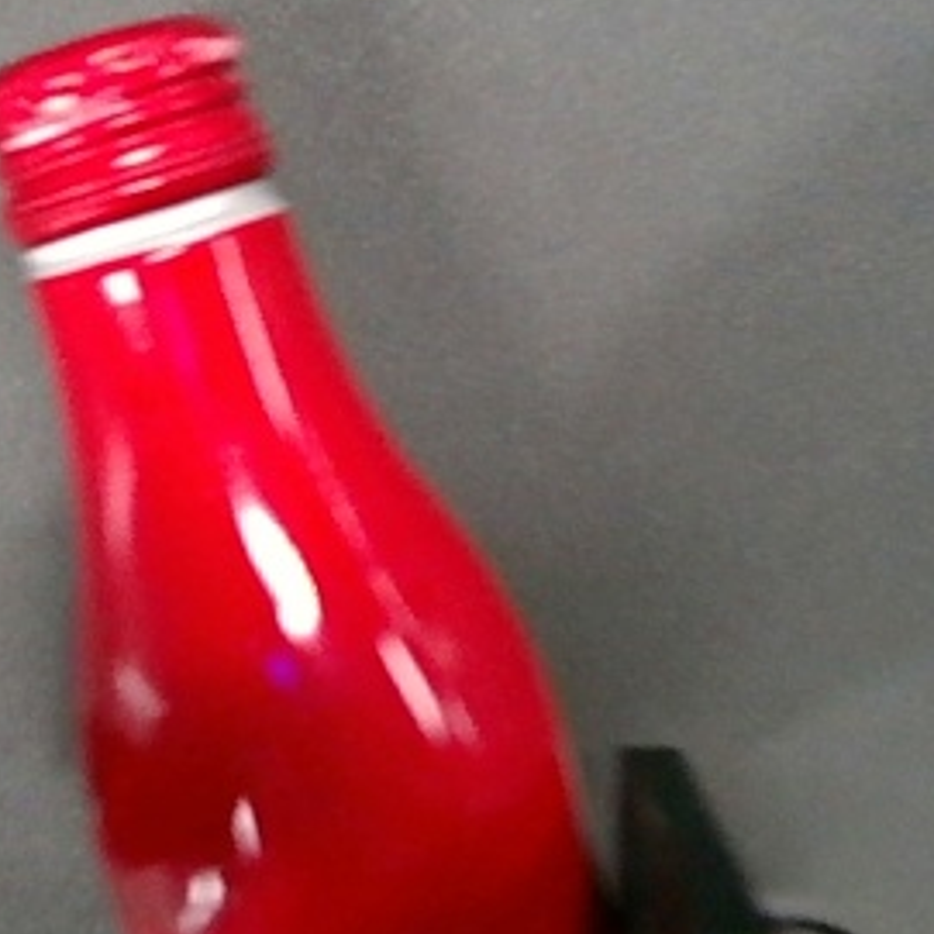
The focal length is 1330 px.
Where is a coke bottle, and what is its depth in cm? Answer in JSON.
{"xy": [325, 753], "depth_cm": 13.5}
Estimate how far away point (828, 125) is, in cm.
16.0
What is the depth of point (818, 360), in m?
0.164
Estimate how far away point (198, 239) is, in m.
0.133
